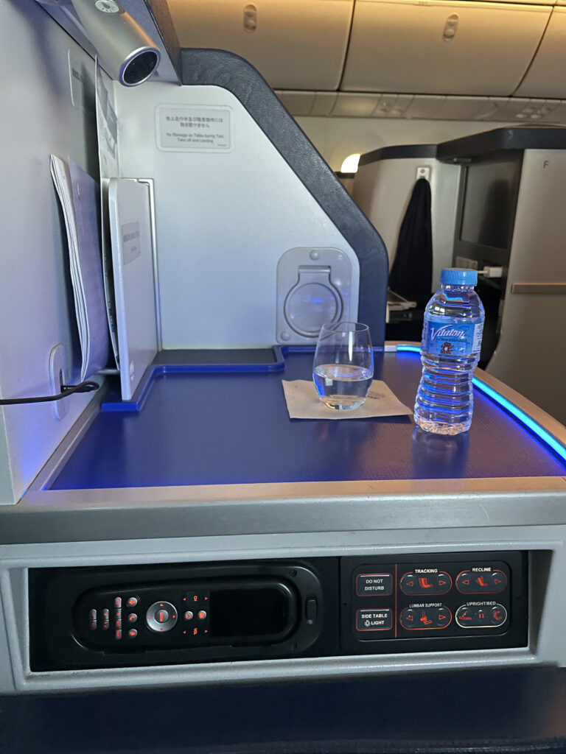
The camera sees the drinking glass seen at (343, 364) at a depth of 864 millimetres.
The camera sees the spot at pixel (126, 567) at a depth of 696 millimetres.
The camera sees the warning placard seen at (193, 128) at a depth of 1023 millimetres.
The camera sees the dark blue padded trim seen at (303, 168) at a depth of 1046 millimetres.
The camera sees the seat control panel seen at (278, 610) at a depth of 708 millimetres.
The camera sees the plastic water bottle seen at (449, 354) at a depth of 817 millimetres.
